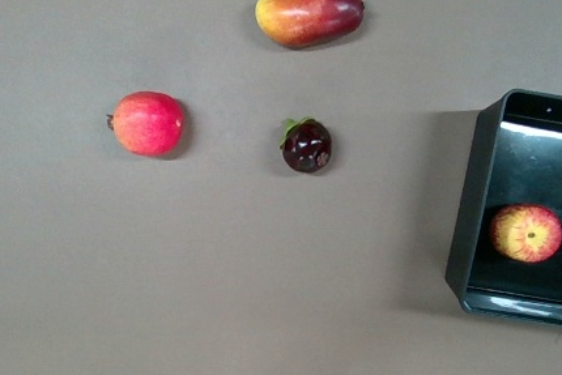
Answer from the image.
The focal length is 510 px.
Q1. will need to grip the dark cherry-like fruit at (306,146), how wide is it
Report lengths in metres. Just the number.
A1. 0.057

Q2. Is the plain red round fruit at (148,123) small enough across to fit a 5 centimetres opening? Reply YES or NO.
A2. NO

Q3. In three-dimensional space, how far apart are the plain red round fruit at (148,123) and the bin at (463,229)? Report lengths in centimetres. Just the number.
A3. 38.0

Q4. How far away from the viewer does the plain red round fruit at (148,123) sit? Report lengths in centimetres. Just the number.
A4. 56.3

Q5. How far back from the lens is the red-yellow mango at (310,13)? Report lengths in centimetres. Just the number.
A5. 55.5

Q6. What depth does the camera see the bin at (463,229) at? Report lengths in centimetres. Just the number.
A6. 59.2

